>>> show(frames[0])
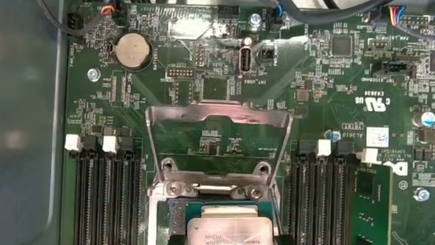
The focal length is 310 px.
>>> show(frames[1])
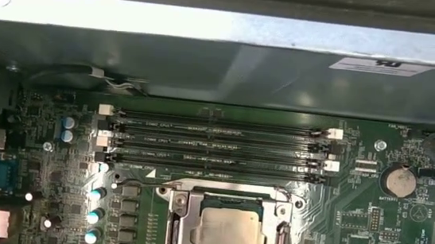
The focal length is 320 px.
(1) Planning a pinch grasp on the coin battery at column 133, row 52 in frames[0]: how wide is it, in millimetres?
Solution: Maybe 23 mm.
